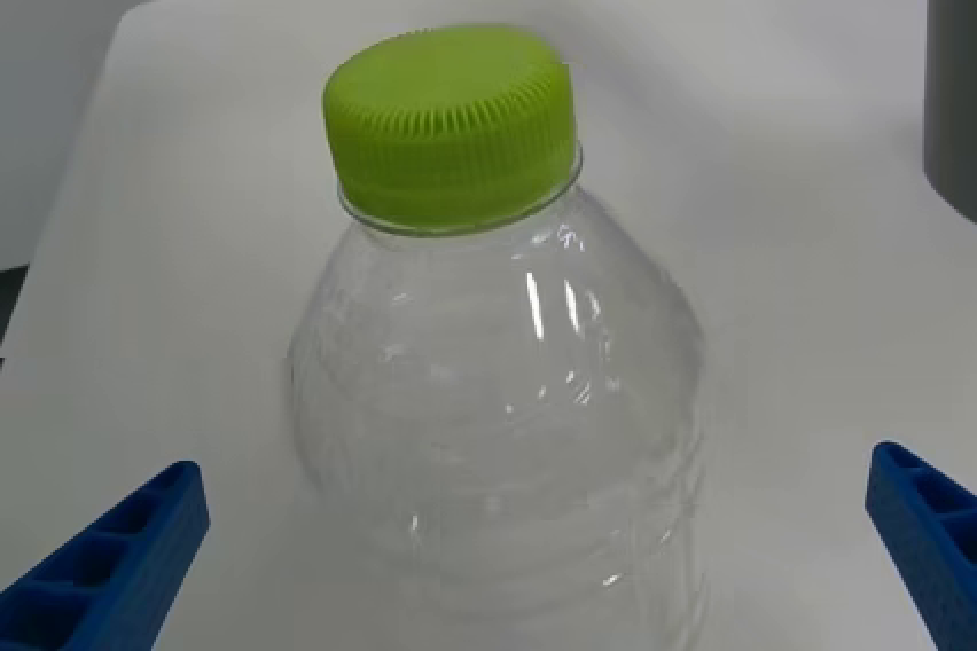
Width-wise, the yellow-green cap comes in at 29 mm.
